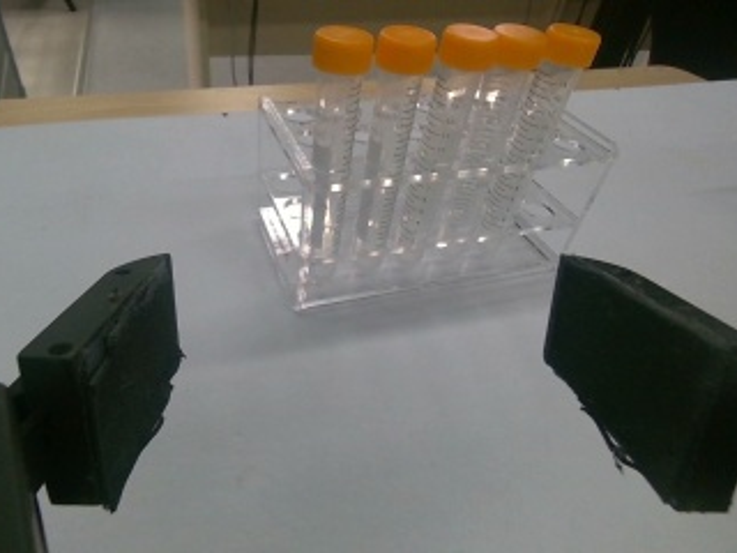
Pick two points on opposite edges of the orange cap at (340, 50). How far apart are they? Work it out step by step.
Actual size ~ 2.0 cm
Opposite edges: (314, 50), (371, 50)
Size in the image = 371 - 314 = 57 px
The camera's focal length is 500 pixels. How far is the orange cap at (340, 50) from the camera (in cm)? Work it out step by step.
Depth = focal length * actual size / size in the image = 500 * 2.0 / 57 = 17.5 cm
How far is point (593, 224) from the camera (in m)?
0.315
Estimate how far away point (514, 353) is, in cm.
23.0
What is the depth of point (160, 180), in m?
0.316
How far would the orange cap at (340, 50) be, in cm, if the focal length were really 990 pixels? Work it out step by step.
Depth = focal length * actual size / size in the image = 990 * 2.0 / 57 = 34.7 cm
